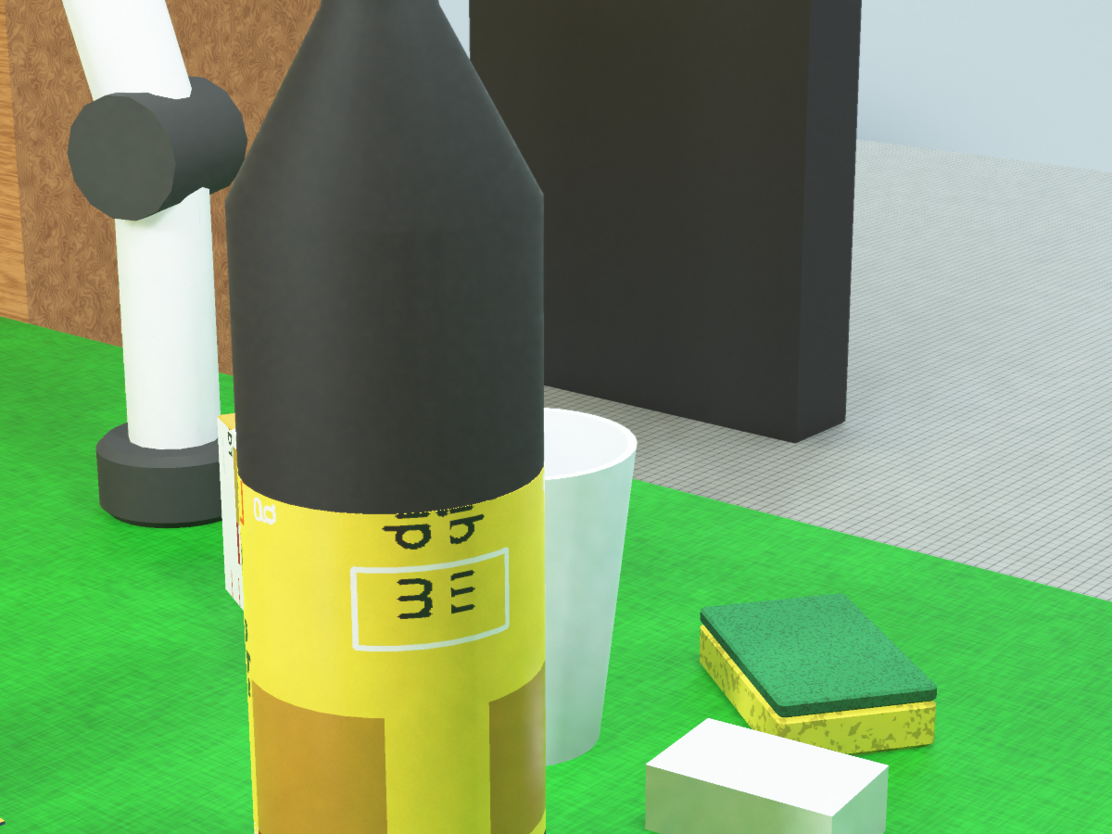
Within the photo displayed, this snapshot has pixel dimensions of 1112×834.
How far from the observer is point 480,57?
3.604m

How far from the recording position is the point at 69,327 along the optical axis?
6.296 feet

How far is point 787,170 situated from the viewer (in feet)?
10.743

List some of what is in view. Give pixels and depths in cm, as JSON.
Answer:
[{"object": "block", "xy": [761, 786], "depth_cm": 72.8}]

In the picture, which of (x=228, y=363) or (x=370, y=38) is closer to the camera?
(x=370, y=38)

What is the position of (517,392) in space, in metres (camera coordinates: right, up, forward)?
(-0.011, 0.007, 0.605)

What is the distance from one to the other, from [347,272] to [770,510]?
255.6 centimetres

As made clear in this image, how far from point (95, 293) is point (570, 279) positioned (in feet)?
5.625

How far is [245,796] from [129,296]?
1.049 feet

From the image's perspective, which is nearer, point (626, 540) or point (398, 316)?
point (398, 316)

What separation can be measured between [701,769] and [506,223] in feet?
0.772

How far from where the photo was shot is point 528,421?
24.12 inches

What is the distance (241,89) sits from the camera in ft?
6.636

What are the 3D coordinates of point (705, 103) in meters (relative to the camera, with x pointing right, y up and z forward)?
(0.226, 0.473, 3.340)

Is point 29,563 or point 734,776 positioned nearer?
point 734,776

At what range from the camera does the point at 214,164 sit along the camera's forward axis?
3.305 ft

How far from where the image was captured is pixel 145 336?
1018 mm

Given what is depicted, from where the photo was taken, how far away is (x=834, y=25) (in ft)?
10.640
